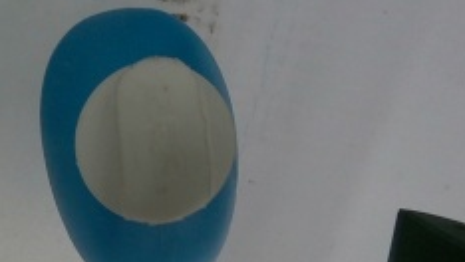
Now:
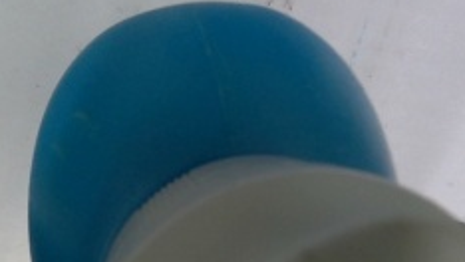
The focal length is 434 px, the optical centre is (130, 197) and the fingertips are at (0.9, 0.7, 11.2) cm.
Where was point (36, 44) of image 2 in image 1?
[21, 49]
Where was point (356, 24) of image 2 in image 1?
[268, 25]
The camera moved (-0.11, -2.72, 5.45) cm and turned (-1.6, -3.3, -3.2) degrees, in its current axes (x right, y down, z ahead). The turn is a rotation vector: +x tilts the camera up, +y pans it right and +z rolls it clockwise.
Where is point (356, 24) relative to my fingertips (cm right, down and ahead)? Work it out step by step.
In image 1: (268, 25)
Lens distortion: small
With the camera's turn undone = (268, 25) rotated by (1.6, 3.3, 3.2) degrees = (308, 16)
Parallax in x = 308 - 356 = -48 px
Pixels from centre = 308 - 130 = 178 px
Depth = (focal length · move right - pixels from centre · move ahead) / parallax = (434 · (-0.11) - 178 · 5.45) / (-48) = (-47.74 - 970.1) / (-48) = -1017.84 / (-48) = 21.2 cm
Right of the camera ≈ 11.2 cm
Down from the camera ≈ -8.6 cm
From the fingertips = (right, down, depth) - fingertips = (11.2, -8.6, 21.2) - (0.9, 0.7, 11.2) = (10.3, -9.3, 10.0) cm
Would the fingertips close on that exact spot? no
